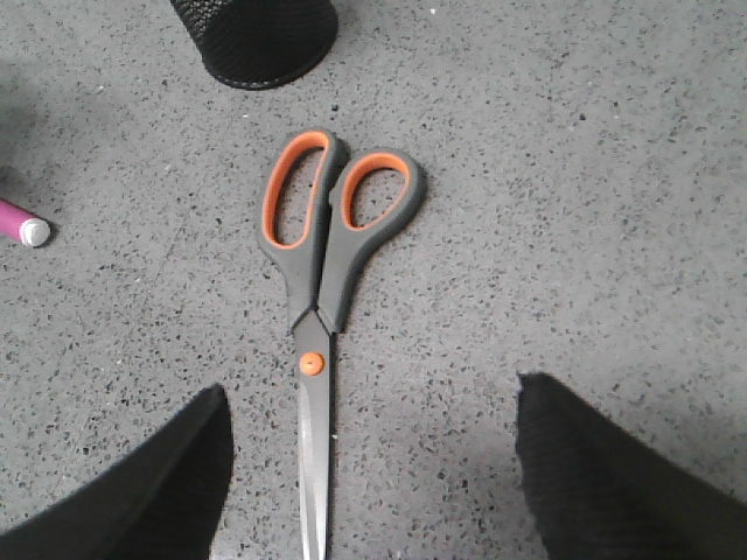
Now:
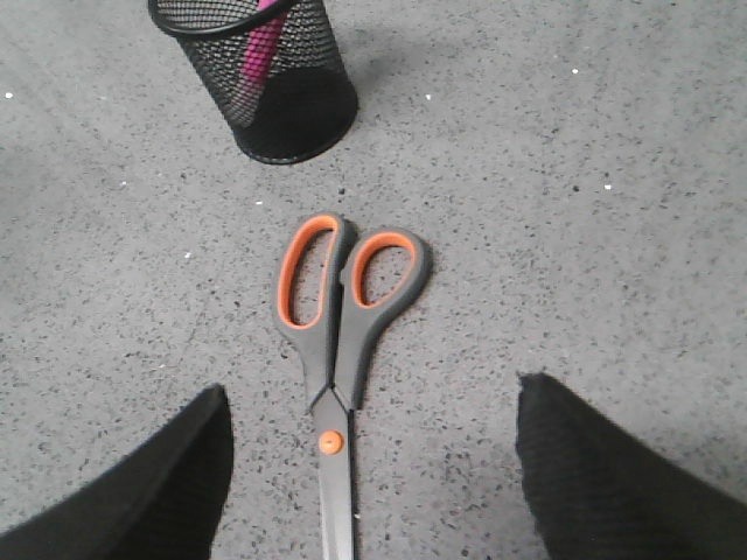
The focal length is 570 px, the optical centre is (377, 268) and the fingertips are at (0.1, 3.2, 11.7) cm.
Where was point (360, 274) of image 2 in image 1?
[350, 196]
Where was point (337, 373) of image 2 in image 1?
[321, 295]
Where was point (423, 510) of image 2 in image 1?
[401, 433]
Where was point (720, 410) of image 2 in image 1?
[710, 348]
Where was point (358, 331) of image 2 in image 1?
[345, 255]
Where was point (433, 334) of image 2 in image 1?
[423, 261]
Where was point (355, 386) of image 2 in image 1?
[339, 310]
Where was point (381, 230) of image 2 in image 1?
[374, 151]
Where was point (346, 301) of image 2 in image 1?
[334, 223]
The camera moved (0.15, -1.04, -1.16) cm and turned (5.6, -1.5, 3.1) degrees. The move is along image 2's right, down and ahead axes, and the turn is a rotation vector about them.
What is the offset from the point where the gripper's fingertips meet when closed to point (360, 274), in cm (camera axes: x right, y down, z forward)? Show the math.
In image 1: (350, 196)
Lens distortion: small
Without the rotation = (350, 196) rotated by (-5.6, 1.5, -3.1) degrees = (363, 253)
Shift in y = 253 - 274 = -21 px
Pixels from centre = 253 - 268 = -15 px
Depth = (focal length * move down - pixels from centre * move ahead) / shift = (570 * (-1.04) - (-15) * (-1.16)) / (-21) = (-592.8 - 17.4) / (-21) = -610.2 / (-21) = 29.1 cm
Right of the camera = (x - centre x) * depth / focal length = (360 - 377) * 29.1 / 570 = -0.9 cm
Down from the camera = (y - centre y) * depth / focal length = (274 - 268) * 29.1 / 570 = 0.3 cm
Offset = (right, down, depth) - fingertips = (-0.9, 0.3, 29.1) - (0.1, 3.2, 11.7) = (-1.0, -2.9, 17.4) cm
Between the fingers? no
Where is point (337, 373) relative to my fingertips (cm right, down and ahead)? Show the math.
In image 1: (321, 295)
Lens distortion: small
Without the rotation = (321, 295) rotated by (-5.6, 1.5, -3.1) degrees = (339, 354)
Shift in y = 354 - 373 = -19 px
Pixels from centre = 354 - 268 = 86 px
Depth = (focal length * move down - pixels from centre * move ahead) / shift = (570 * (-1.04) - 86 * (-1.16)) / (-19) = (-592.8 - (-99.76)) / (-19) = -493.04 / (-19) = 25.9 cm
Right of the camera = (x - centre x) * depth / focal length = (337 - 377) * 25.9 / 570 = -1.8 cm
Down from the camera = (y - centre y) * depth / focal length = (373 - 268) * 25.9 / 570 = 4.8 cm
Offset = (right, down, depth) - fingertips = (-1.8, 4.8, 25.9) - (0.1, 3.2, 11.7) = (-1.9, 1.6, 14.2) cm
Between the fingers? no
